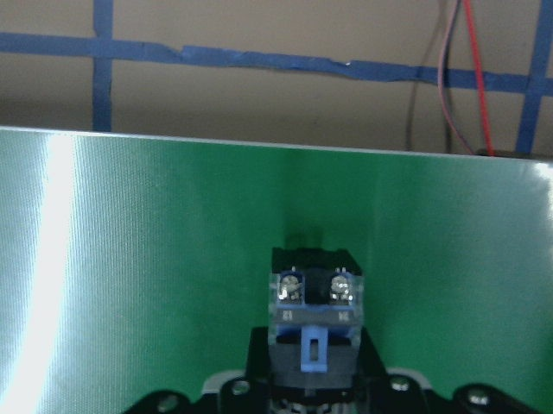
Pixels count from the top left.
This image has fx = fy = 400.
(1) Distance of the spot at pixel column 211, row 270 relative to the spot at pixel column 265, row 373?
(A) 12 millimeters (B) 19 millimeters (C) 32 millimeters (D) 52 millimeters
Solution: (D) 52 millimeters
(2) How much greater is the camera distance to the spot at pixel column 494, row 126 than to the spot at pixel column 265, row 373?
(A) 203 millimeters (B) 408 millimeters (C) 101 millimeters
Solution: (C) 101 millimeters
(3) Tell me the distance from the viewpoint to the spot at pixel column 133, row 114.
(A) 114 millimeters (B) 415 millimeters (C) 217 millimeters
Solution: (C) 217 millimeters
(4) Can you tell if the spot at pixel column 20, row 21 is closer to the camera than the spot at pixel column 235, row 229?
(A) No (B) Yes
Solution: (A) No
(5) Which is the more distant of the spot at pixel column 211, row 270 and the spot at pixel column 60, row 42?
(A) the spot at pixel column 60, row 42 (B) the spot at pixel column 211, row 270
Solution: (A) the spot at pixel column 60, row 42
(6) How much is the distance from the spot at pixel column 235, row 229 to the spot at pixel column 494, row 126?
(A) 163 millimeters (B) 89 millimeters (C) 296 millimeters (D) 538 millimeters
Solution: (A) 163 millimeters
